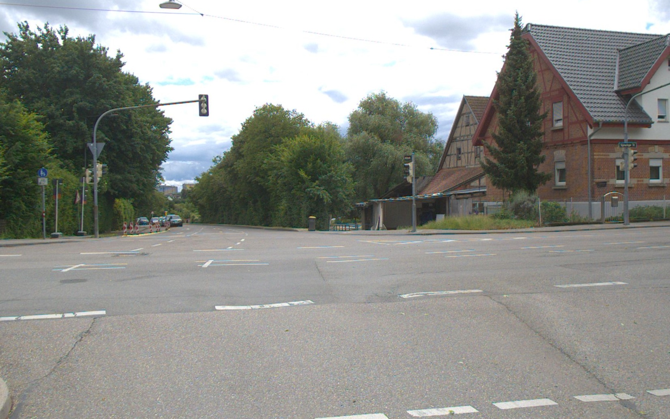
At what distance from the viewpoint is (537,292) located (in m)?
10.6

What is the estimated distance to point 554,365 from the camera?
6.01 metres

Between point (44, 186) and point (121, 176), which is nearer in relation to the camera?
point (44, 186)

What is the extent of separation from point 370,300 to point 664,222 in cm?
2315

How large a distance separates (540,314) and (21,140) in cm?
3058

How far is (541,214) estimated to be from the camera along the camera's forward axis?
2917 cm

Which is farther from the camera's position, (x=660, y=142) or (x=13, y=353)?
(x=660, y=142)

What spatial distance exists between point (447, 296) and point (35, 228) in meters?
30.7

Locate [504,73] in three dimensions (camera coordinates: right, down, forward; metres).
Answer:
(10.05, -7.67, 38.62)

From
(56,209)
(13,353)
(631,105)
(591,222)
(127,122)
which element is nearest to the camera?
(13,353)

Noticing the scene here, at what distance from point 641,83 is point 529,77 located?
17.9 ft

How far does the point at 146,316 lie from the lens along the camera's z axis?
8703 millimetres

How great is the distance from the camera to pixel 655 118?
33.4 m

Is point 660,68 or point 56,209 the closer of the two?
point 660,68

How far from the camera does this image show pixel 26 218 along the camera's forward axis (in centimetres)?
3305

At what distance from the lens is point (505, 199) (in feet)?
117

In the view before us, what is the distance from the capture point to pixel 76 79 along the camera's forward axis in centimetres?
5204

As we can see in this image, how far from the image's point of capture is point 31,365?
6193 millimetres

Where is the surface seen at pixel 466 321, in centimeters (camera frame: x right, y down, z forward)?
(162, 132, 806)

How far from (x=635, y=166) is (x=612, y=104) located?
130 inches

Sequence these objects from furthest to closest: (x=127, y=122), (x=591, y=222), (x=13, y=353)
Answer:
(x=127, y=122) > (x=591, y=222) > (x=13, y=353)

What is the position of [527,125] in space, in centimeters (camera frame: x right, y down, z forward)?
(1001, -418, 3392)

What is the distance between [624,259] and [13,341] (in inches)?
517
